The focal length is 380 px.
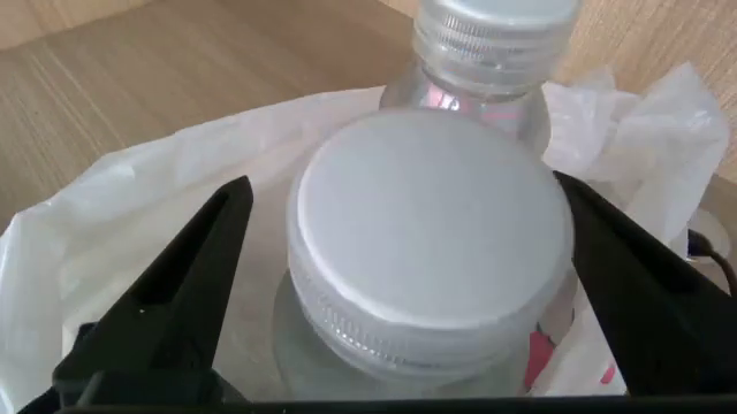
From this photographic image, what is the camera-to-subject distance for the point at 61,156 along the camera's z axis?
11.90 inches

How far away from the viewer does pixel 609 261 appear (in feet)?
0.297

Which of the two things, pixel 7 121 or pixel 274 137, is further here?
pixel 7 121

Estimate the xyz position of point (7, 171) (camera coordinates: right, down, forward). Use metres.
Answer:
(-0.283, -0.026, 0.292)

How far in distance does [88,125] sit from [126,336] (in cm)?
33.9

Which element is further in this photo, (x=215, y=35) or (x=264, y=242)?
(x=215, y=35)

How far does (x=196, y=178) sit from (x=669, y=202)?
8.84 inches

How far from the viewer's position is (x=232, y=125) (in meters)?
0.191

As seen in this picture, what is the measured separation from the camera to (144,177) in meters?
0.171

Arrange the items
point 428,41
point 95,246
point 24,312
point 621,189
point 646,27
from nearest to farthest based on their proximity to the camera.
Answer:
point 428,41, point 24,312, point 95,246, point 621,189, point 646,27

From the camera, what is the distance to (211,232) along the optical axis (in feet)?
0.306

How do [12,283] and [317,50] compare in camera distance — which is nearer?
[12,283]

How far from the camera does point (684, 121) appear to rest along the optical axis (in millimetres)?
193

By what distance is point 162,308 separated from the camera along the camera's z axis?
7.2 cm

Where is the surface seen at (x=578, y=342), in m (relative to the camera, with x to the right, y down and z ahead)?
(0.085, 0.055, 0.151)

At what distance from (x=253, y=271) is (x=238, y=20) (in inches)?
12.90

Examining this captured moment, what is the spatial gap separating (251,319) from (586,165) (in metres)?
0.222

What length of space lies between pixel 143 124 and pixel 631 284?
364 mm

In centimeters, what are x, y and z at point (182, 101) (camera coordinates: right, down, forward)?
(-17.1, -9.6, 34.5)

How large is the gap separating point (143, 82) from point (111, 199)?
0.252 meters

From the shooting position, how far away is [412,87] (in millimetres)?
119

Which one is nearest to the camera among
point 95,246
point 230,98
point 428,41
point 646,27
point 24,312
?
point 428,41

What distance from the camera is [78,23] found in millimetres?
420
